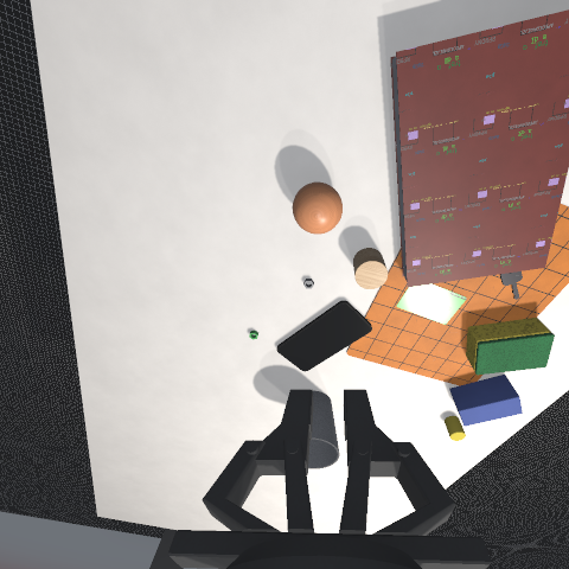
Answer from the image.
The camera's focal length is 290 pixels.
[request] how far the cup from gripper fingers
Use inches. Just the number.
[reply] 14.4
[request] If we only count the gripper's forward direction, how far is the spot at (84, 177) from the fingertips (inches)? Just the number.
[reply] 10.5
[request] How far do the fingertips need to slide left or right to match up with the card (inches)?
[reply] right by 5.9
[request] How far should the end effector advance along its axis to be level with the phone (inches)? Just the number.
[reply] 9.7
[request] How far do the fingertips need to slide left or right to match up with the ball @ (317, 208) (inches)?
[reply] left by 0.5
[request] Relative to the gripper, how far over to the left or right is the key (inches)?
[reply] right by 9.9
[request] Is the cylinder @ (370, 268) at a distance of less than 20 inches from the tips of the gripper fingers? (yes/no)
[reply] yes
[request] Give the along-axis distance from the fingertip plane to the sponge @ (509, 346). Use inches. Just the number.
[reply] 8.4
